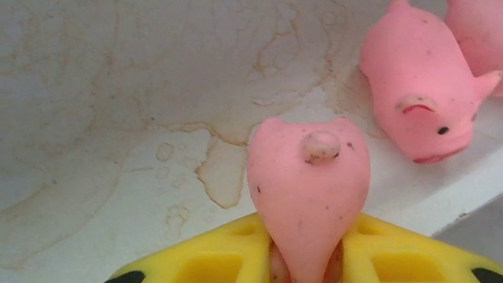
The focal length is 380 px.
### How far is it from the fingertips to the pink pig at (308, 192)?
2.4cm

